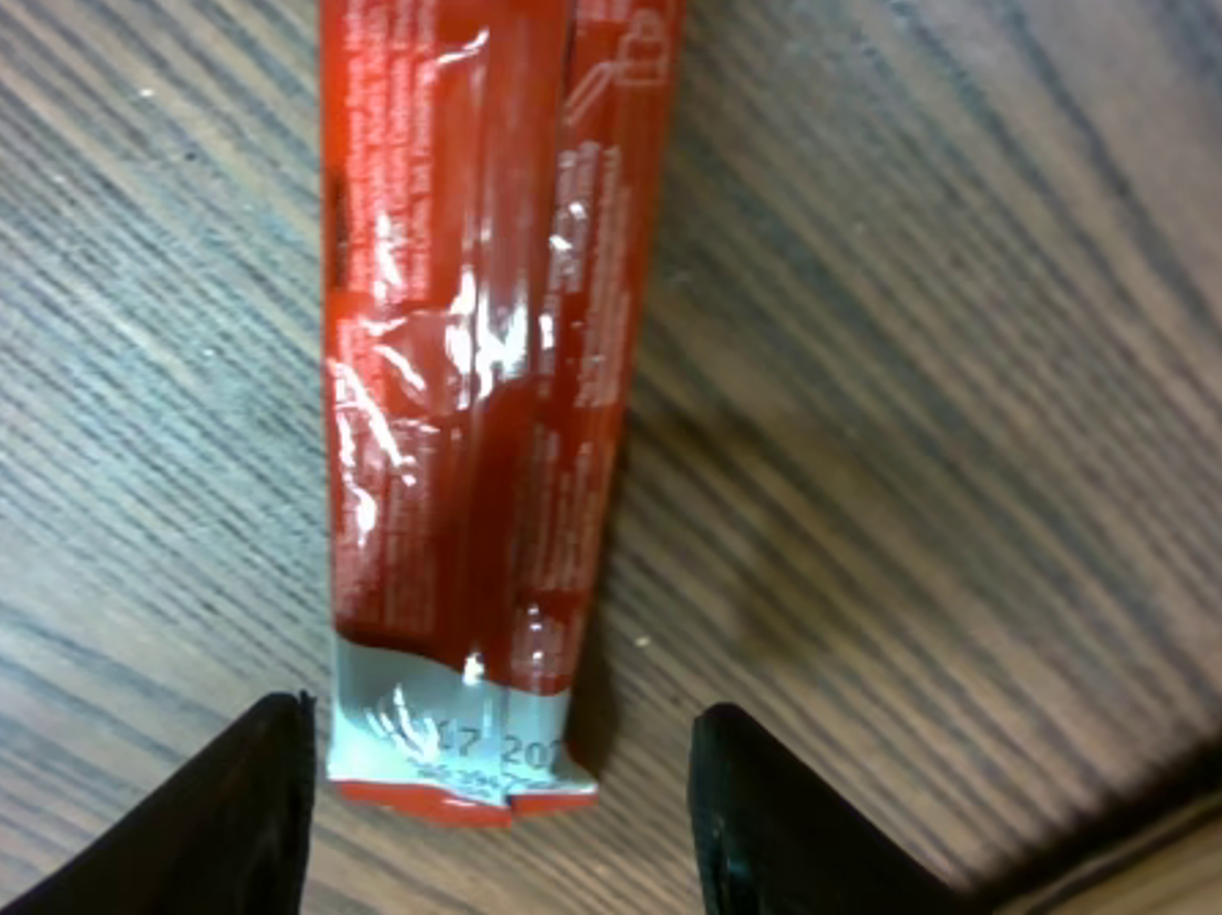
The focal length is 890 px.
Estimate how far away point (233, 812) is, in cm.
7.1
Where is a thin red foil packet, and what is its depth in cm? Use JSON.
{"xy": [501, 31], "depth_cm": 6.4}
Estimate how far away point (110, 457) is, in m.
0.103
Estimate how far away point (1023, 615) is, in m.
0.098
